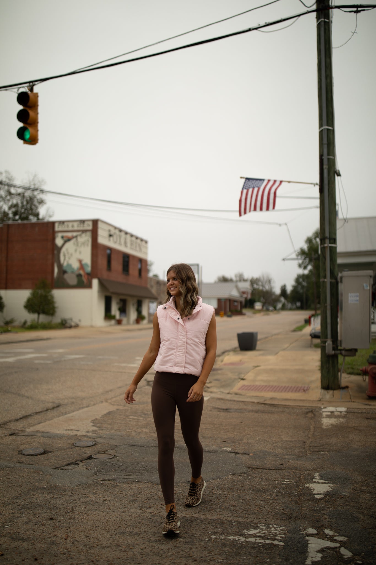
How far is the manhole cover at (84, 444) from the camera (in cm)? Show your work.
Edge pixels: (73, 443), (95, 443)
Physical size: about 27.2 cm
Size in the image = 95 - 73 = 22 px
Focal length: about 450 px
Distance = focal length * physical size / size in the image = 450 * 27.2 / 22 = 556.4 cm
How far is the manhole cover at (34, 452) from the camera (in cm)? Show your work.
Edge pixels: (21, 452), (44, 450)
Physical size: about 26.5 cm
Size in the image = sqrt((44 - 21)^2 + (452 - 450)^2) = 23 px
Distance = focal length * physical size / size in the image = 450 * 26.5 / 23 = 518.5 cm
